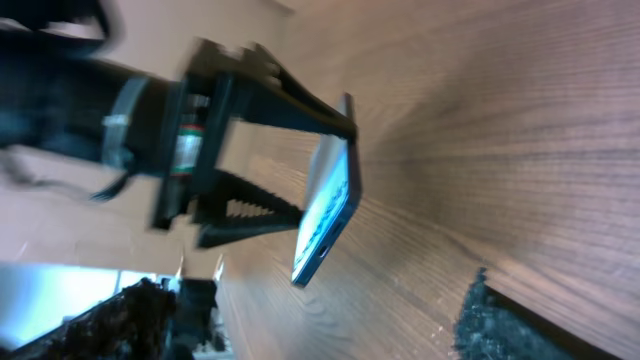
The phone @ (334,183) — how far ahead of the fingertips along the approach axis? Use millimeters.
Around 104 mm forward.
